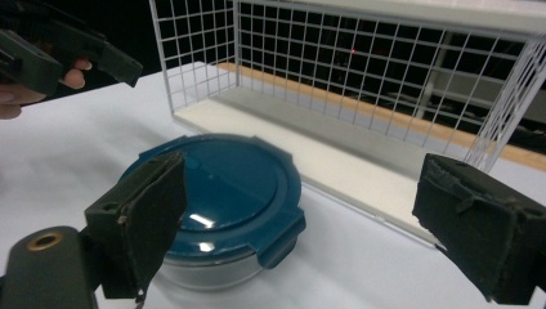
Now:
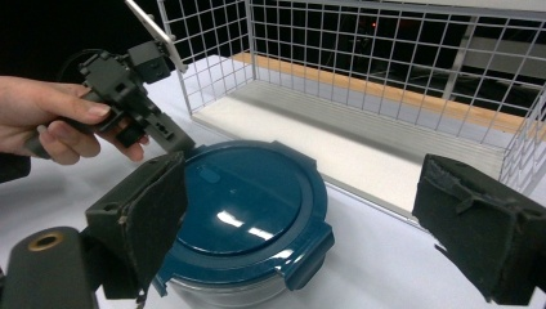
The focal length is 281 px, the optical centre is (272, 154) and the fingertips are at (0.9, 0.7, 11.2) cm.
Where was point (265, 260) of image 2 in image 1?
[240, 236]
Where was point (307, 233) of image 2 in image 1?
[280, 216]
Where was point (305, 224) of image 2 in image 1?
[279, 208]
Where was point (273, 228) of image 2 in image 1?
[249, 209]
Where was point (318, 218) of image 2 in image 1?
[292, 203]
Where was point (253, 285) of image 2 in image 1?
[226, 259]
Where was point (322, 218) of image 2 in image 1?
[295, 203]
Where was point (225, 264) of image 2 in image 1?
[201, 238]
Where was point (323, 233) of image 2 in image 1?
[296, 216]
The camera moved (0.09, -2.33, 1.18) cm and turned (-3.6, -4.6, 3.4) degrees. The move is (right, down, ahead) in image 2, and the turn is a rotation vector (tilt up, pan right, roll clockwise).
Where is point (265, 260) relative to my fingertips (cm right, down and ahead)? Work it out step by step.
Same point in image 1: (240, 236)
Lens distortion: small
Without the rotation = (240, 236) rotated by (3.6, 4.6, -3.4) degrees = (267, 218)
Disparity in y = 218 - 260 = -42 px
Pixels from centre = 218 - 154 = 64 px
Depth = (focal length · move down - pixels from centre · move ahead) / disparity = (281 · (-2.33) - 64 · 1.18) / (-42) = (-654.73 - 75.52) / (-42) = -730.25 / (-42) = 17.4 cm
Right of the camera = (x - centre x) · depth / focal length = (265 - 272) · 17.4 / 281 = -0.4 cm
Down from the camera = (y - centre y) · depth / focal length = (260 - 154) · 17.4 / 281 = 6.6 cm
Offset = (right, down, depth) - fingertips = (-0.4, 6.6, 17.4) - (0.9, 0.7, 11.2) = (-1.3, 5.9, 6.2) cm
Between the fingers? no
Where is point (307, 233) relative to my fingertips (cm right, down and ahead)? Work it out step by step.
Same point in image 1: (280, 216)
Lens distortion: small
Without the rotation = (280, 216) rotated by (3.6, 4.6, -3.4) degrees = (306, 197)
Disparity in y = 197 - 233 = -36 px
Pixels from centre = 197 - 154 = 43 px
Depth = (focal length · move down - pixels from centre · move ahead) / disparity = (281 · (-2.33) - 43 · 1.18) / (-36) = (-654.73 - 50.74) / (-36) = -705.47 / (-36) = 19.6 cm
Right of the camera = (x - centre x) · depth / focal length = (307 - 272) · 19.6 / 281 = 2.4 cm
Down from the camera = (y - centre y) · depth / focal length = (233 - 154) · 19.6 / 281 = 5.5 cm
Offset = (right, down, depth) - fingertips = (2.4, 5.5, 19.6) - (0.9, 0.7, 11.2) = (1.5, 4.8, 8.4) cm
Between the fingers? no
